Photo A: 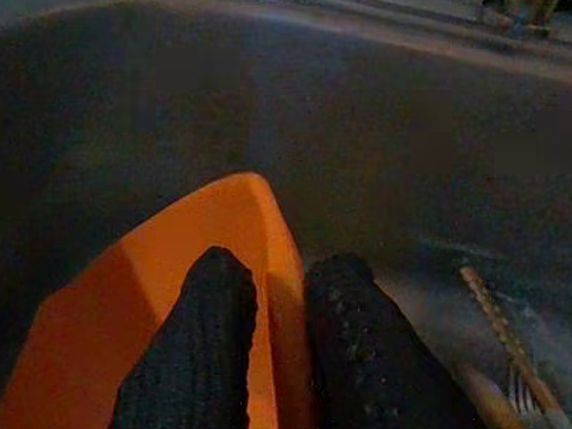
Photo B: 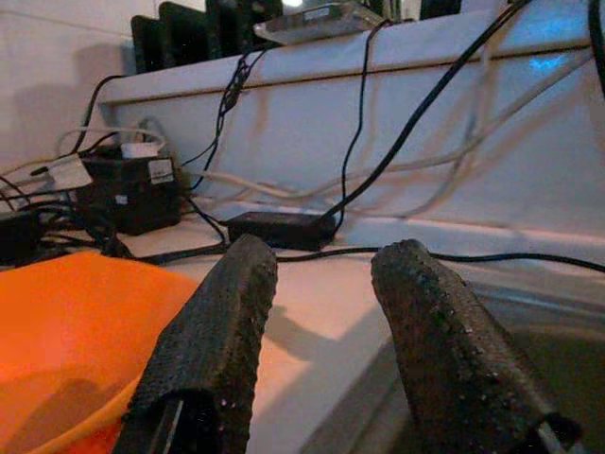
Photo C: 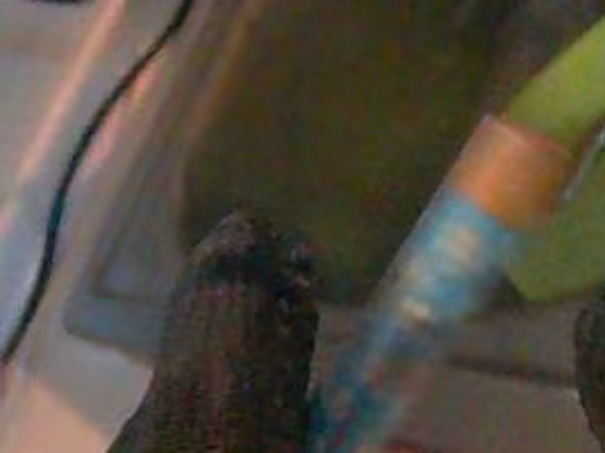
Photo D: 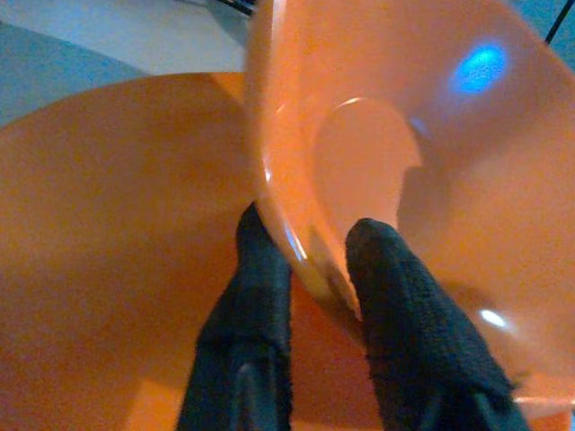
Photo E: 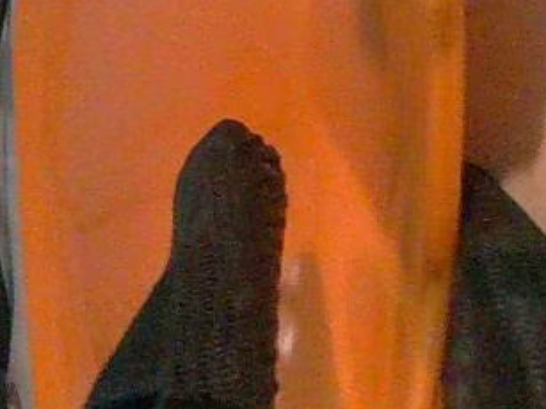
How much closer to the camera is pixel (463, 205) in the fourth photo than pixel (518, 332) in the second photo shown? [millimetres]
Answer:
94mm
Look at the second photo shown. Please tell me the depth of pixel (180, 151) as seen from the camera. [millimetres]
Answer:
599mm
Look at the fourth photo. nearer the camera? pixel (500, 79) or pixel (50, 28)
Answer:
pixel (500, 79)
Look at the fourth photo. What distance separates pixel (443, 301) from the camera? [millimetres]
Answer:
65mm
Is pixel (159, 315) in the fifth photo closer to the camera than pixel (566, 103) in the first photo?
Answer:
yes
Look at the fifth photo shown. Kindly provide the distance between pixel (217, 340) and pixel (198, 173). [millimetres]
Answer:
29mm
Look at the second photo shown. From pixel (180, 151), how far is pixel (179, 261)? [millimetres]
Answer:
237mm
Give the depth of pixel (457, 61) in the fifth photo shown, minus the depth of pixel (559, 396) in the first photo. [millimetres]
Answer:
-226mm
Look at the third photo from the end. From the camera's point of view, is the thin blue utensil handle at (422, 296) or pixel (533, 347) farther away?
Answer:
pixel (533, 347)
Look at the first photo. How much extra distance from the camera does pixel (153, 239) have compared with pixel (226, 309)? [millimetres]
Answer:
119mm
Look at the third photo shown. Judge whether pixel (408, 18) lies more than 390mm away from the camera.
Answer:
yes
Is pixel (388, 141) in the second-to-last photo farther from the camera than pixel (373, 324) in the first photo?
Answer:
yes
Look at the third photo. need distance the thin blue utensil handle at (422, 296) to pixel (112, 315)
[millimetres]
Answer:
317mm
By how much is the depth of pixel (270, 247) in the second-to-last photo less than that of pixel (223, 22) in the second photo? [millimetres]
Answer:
525mm
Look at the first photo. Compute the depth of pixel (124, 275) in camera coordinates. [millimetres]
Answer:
205mm
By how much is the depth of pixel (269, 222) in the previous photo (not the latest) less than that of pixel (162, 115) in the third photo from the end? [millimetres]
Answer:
378mm
